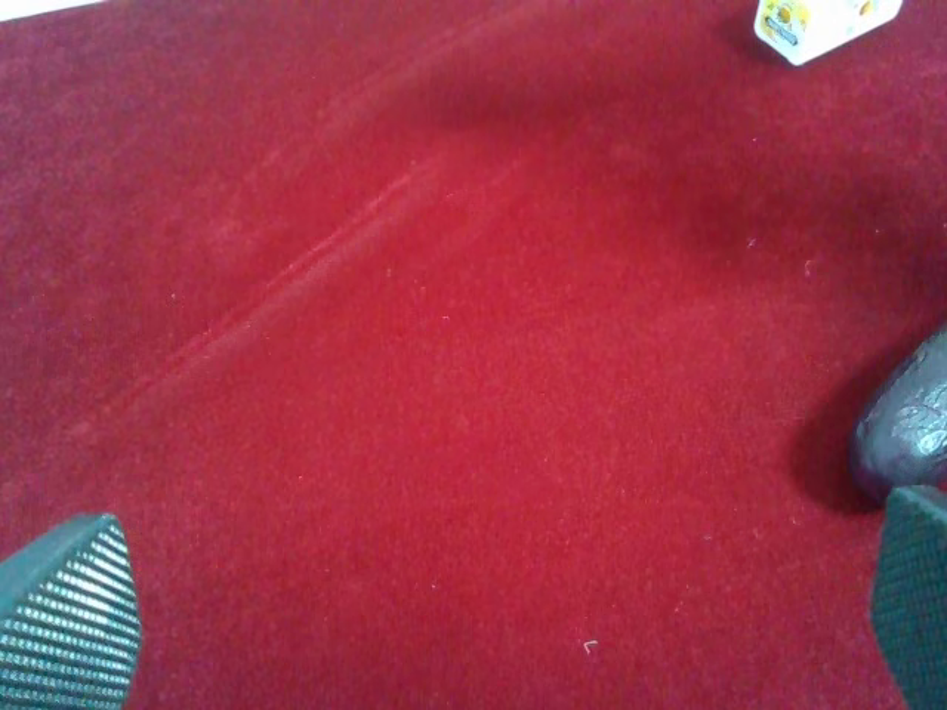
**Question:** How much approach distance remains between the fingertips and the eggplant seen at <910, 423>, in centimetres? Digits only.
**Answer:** 21.7

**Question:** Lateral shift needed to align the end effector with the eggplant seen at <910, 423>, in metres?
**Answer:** right: 0.169

